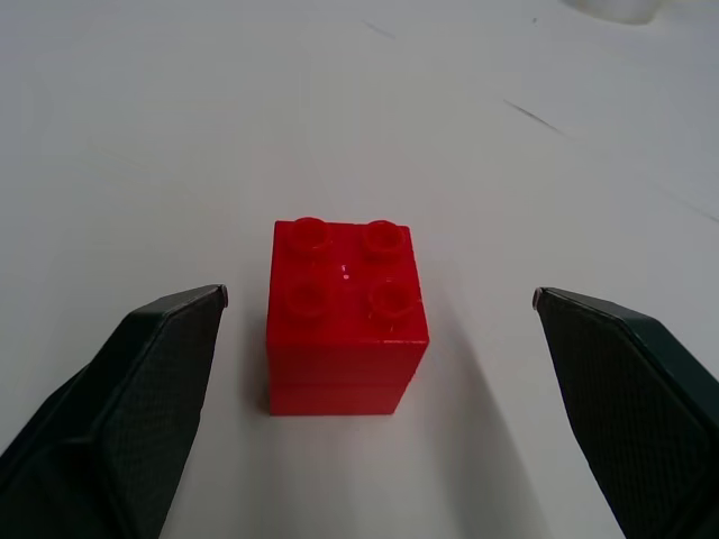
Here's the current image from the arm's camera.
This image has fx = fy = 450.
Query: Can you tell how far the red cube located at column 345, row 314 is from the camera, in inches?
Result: Around 3.6 inches.
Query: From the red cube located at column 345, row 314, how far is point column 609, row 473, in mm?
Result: roughly 53 millimetres
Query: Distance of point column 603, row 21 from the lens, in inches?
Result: Estimated at 12.9 inches.
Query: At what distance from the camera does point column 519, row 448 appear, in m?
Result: About 0.111 metres from the camera.
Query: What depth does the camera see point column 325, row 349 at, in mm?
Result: It's 88 millimetres away.
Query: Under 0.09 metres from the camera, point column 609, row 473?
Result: yep
